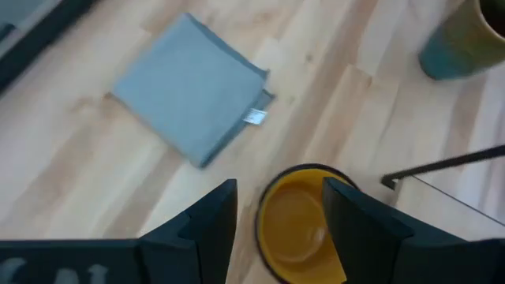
<question>Compute the lateral displacement of the grey cloth at column 190, row 87 from the center of the fingertips. Measure in cm. Answer in a sentence.</question>
<answer>Lining my fingers up with the grey cloth at column 190, row 87 takes a sideways move of 9.4 centimetres to the left.</answer>
<question>What horizontal-and-vertical displacement aligns the gripper with the yellow-amber mug? Measure in cm. Answer in a sentence.</question>
<answer>In the wrist camera view, aligning the jaws with the yellow-amber mug takes a move of 3.7 centimetres to the right and 15.9 centimetres down.</answer>
<question>Where along the depth axis is the grey cloth at column 190, row 87, counting from the camera? Measure in cm. Answer in a sentence.</question>
<answer>By my estimate, the grey cloth at column 190, row 87 is 33.0 centimetres from the camera.</answer>
<question>Compute the distance along the gripper's forward axis from the finger tips to the yellow-amber mug. Measure in cm. Answer in a sentence.</question>
<answer>The remaining forward travel before the fingers are even with the yellow-amber mug is 16.0 centimetres.</answer>
<question>Which vertical adjustment, up or down in the camera picture, aims the jaws straight at the grey cloth at column 190, row 87? Answer in a sentence.</question>
<answer>For the jaws to point directly at the grey cloth at column 190, row 87, the camera frame direction is up.</answer>
